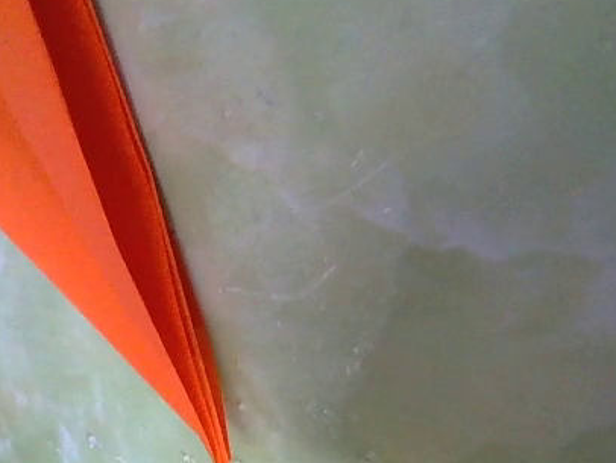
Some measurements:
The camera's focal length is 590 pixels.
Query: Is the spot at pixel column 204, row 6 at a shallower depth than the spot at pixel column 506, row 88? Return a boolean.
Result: False
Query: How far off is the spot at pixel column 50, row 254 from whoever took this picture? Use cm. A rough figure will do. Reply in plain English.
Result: It's about 14 centimetres away.
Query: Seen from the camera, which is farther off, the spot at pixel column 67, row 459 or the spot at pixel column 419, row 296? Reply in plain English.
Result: The more distant is the spot at pixel column 67, row 459.
